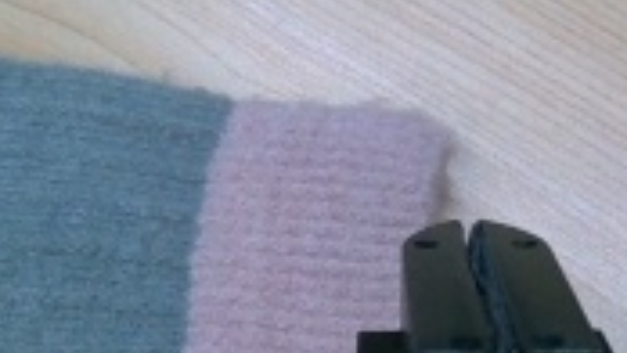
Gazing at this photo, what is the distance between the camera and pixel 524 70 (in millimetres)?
196

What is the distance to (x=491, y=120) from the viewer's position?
19.1 centimetres

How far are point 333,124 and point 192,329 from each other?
5.6 centimetres

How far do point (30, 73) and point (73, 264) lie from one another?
53 millimetres

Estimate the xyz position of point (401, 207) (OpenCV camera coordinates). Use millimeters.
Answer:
(20, 7, 170)

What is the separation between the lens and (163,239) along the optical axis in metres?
0.175

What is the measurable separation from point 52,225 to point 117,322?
0.026 metres

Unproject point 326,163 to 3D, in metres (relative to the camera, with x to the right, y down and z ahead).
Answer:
(0.003, -0.003, 0.175)

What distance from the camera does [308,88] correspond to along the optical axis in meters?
0.201

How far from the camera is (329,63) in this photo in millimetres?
203

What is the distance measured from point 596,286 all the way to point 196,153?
9.5 centimetres

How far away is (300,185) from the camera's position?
173mm

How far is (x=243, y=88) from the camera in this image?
0.667 ft

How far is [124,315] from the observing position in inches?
6.80

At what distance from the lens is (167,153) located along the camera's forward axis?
0.184m

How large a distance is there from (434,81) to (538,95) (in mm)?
26

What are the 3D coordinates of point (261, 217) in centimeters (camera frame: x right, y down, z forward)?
(-1.1, 0.9, 17.2)

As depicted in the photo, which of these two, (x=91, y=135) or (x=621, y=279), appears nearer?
(x=621, y=279)

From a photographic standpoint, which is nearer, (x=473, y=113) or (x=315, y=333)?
(x=315, y=333)

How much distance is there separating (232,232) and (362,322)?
3.5cm
